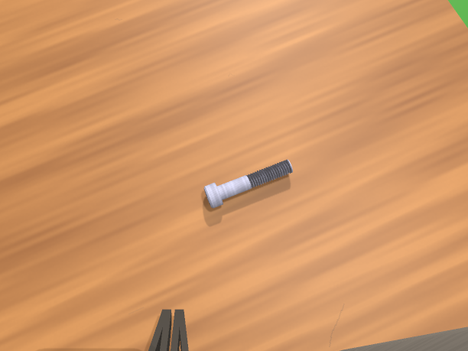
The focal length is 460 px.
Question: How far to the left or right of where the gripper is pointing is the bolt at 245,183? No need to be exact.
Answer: right by 1in

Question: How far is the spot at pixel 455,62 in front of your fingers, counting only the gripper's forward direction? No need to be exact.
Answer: 3in

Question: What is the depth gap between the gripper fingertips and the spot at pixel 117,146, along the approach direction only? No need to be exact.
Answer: 2in

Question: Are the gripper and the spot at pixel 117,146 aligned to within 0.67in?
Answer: no

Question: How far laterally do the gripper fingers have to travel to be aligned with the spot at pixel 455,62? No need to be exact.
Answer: right by 4in

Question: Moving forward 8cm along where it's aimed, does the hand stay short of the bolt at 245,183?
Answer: no

